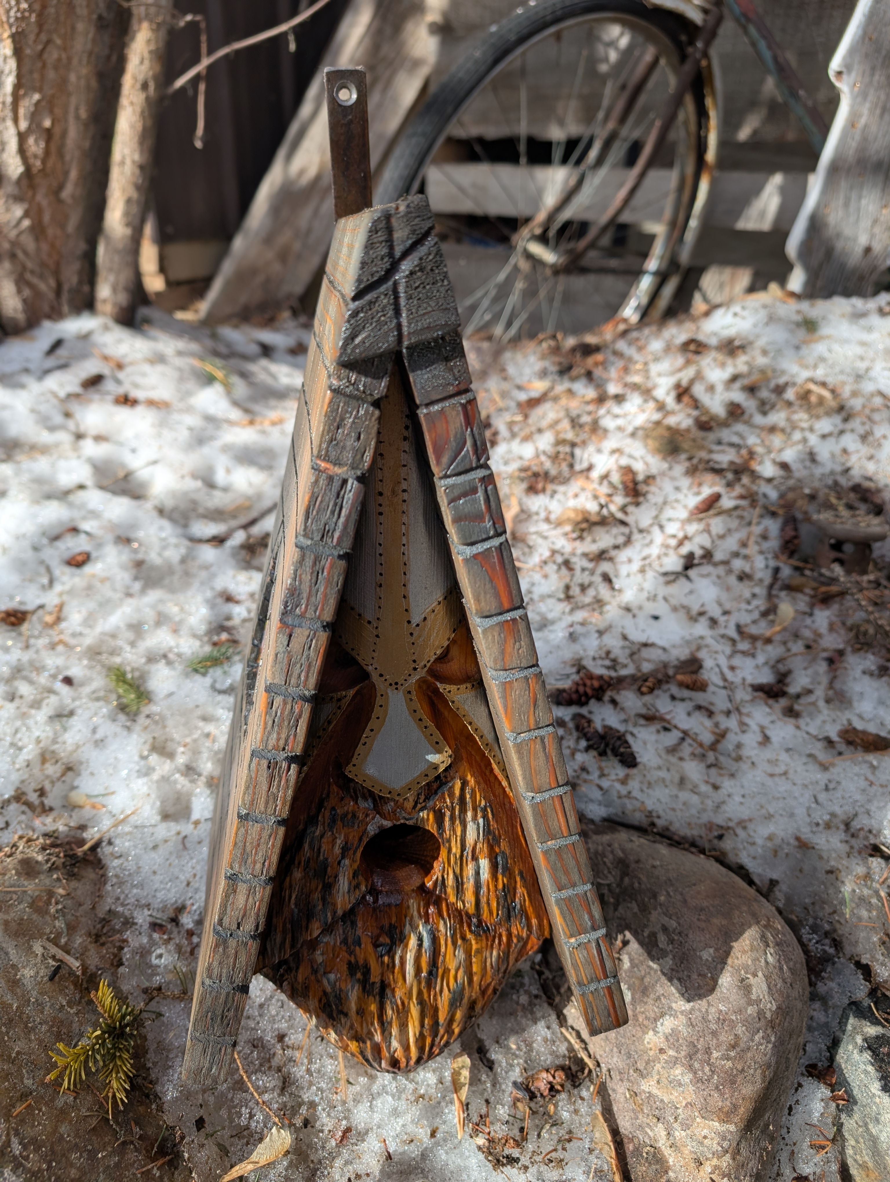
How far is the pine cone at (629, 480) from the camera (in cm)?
84.0
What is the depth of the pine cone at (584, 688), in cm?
51.0
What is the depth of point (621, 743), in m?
0.558
